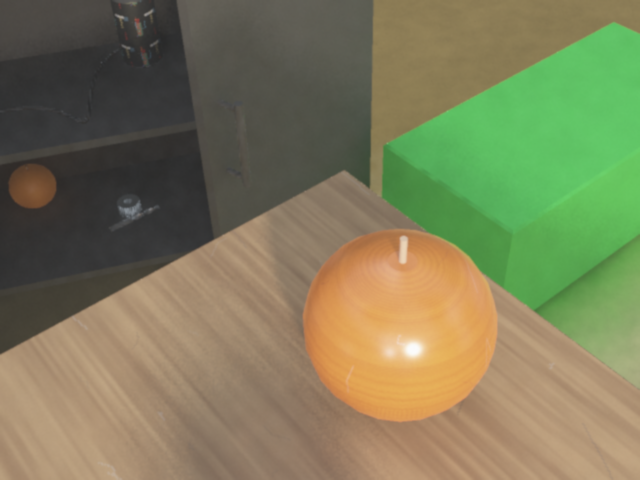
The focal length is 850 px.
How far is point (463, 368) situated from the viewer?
278 mm

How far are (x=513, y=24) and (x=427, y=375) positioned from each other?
1840mm

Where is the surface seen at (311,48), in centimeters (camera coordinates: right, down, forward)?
(-1.1, -25.2, 111.3)

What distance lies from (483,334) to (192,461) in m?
0.112

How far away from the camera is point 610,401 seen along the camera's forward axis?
1.033 ft

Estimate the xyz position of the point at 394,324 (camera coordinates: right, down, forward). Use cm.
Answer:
(2.4, 2.7, 27.0)

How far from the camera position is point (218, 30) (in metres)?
0.943

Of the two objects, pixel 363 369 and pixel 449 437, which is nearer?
pixel 363 369

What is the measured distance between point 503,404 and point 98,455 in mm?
149

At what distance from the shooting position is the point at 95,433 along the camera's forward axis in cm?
31.1

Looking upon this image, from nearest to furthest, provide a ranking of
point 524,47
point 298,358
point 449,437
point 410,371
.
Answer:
point 410,371 → point 449,437 → point 298,358 → point 524,47

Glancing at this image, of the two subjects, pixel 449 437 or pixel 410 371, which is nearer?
pixel 410 371

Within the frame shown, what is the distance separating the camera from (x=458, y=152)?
1270 millimetres

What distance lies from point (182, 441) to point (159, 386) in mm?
27

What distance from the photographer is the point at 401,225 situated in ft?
1.272

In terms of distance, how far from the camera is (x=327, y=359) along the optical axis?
0.284 m

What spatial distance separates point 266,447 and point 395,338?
0.070 metres

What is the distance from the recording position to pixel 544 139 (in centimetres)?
128.7

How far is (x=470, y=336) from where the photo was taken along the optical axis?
27.7 cm

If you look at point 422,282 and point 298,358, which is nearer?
point 422,282

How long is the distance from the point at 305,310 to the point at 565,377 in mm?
106

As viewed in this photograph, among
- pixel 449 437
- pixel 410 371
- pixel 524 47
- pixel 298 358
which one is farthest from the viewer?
pixel 524 47

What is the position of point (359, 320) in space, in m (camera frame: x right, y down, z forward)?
(0.013, 0.026, 0.274)
